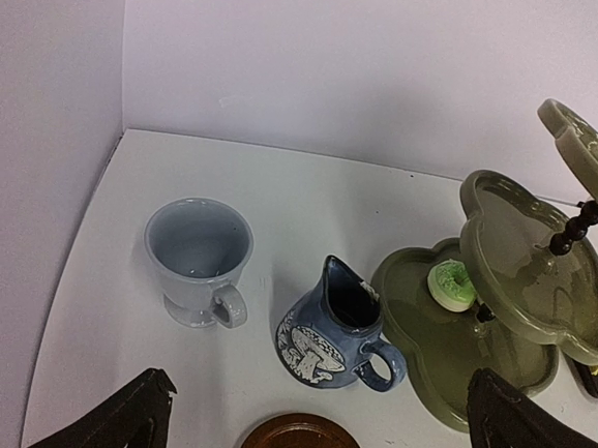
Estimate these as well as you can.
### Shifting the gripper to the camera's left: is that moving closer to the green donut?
no

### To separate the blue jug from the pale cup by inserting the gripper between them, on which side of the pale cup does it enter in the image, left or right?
right

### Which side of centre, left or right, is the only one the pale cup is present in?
left

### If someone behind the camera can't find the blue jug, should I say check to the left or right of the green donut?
left

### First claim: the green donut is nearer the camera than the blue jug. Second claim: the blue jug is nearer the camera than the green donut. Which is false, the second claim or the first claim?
the first claim

